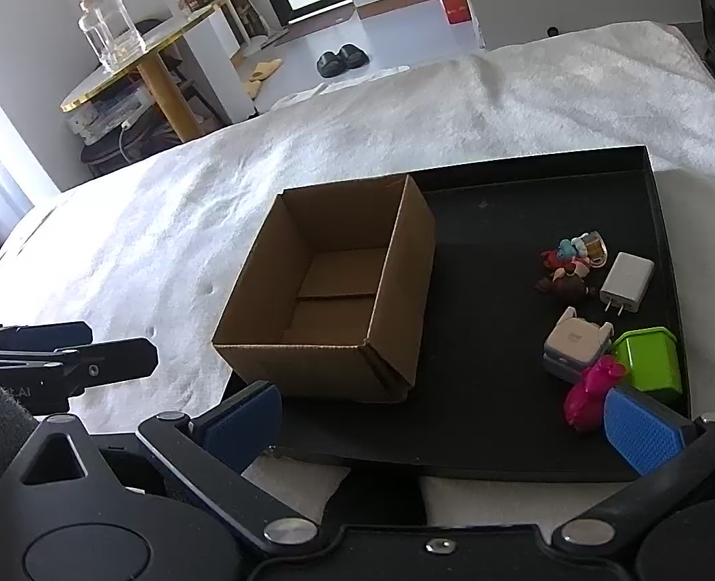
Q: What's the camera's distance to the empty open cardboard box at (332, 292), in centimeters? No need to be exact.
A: Approx. 50 cm
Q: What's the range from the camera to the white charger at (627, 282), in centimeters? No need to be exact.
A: Approx. 36 cm
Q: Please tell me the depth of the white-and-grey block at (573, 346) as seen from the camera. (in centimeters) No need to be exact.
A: Approx. 33 cm
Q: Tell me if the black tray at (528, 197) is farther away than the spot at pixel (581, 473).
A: Yes
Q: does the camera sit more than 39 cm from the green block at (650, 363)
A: No
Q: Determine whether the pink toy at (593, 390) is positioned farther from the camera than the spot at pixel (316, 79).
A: No
